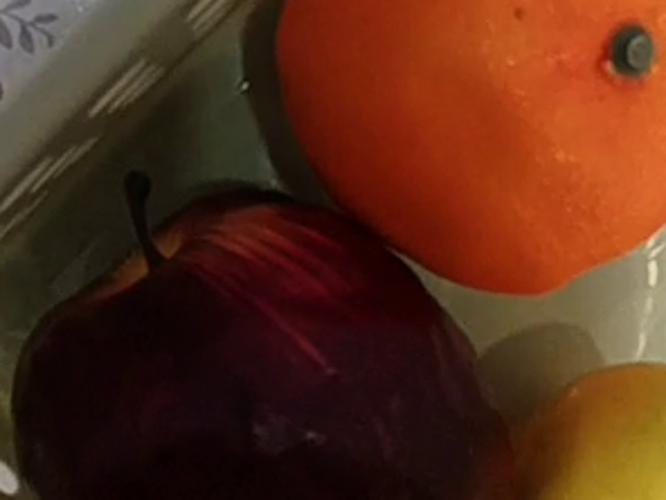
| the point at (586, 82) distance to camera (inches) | 3.6 |
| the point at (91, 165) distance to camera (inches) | 5.7 |
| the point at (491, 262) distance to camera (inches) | 4.1 |
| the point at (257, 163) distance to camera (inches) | 5.9 |
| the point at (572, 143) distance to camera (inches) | 3.7 |
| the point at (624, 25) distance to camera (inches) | 3.5 |
